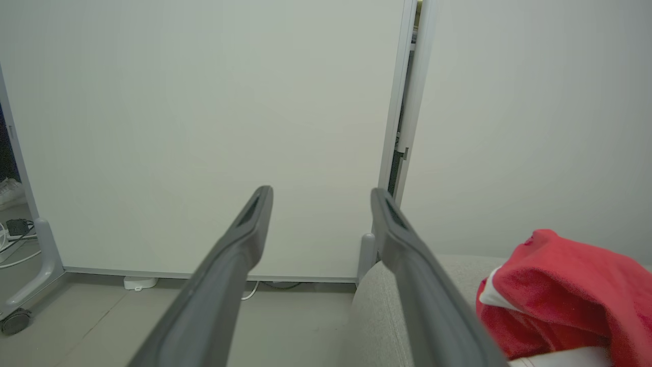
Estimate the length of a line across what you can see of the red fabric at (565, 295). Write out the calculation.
True size ≈ 8.9 cm
Opposite edges: (562, 350), (570, 240)
Size in pixels = √((570 - 562)² + (350 - 240)²) = 110 px
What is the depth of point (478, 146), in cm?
66.2
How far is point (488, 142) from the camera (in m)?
0.66
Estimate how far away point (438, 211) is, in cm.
72.6
